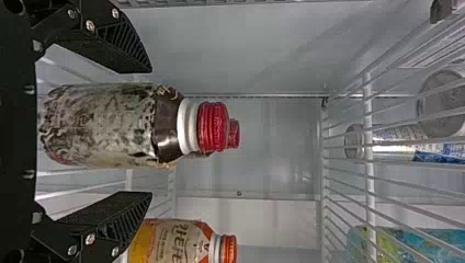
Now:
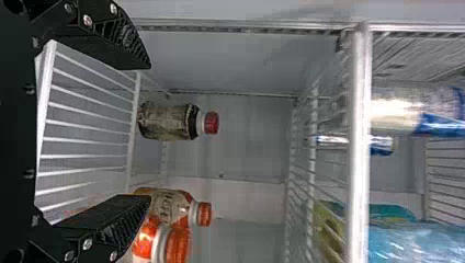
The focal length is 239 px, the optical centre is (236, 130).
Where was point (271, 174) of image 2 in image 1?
[298, 189]
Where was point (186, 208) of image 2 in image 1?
[206, 247]
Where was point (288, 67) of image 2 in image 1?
[332, 57]
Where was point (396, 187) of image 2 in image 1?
[451, 199]
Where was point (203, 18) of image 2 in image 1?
out of view
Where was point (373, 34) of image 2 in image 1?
out of view
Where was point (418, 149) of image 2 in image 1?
out of view
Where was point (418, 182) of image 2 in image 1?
out of view
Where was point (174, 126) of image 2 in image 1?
hidden
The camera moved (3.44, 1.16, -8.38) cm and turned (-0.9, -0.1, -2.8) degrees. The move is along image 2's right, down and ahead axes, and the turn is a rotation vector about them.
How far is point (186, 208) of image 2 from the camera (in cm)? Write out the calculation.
Same point in image 1: (206, 247)
Lens distortion: small
With the camera's turn undone = (206, 247) rotated by (0.9, 0.1, 2.8) degrees = (201, 241)
Shift in y = 241 - 208 = 33 px
Pixels from centre = 241 - 130 = 111 px
Depth = (focal length · move down - pixels from centre · move ahead) / shift = (239 · 1.16 - 111 · (-8.38)) / 33 = (277.24 - (-930.18)) / 33 = 1207.42 / 33 = 36.6 cm
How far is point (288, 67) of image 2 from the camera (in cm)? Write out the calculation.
Same point in image 1: (332, 57)
Lens distortion: small
With the camera's turn undone = (332, 57) rotated by (0.9, 0.1, 2.8) degrees = (337, 58)
Shift in x = 337 - 288 = 49 px
Pixels from centre = 337 - 236 = 101 px
Depth = (focal length · move right - pixels from centre · move ahead) / shift = (239 · 3.44 - 101 · (-8.38)) / 49 = (822.16 - (-846.38)) / 49 = 1668.54 / 49 = 34.1 cm
